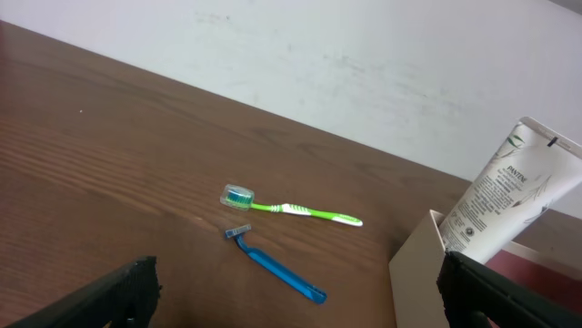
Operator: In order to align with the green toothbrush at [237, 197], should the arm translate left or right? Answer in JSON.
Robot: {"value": "left"}
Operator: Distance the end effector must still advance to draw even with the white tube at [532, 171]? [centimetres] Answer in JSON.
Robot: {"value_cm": 13.4}
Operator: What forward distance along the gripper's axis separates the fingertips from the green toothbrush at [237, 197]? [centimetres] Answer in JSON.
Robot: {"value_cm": 22.1}
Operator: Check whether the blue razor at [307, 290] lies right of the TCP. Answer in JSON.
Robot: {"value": true}
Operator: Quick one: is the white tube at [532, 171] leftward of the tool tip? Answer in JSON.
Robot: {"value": false}
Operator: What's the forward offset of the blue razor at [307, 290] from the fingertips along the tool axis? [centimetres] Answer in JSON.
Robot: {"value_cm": 13.0}
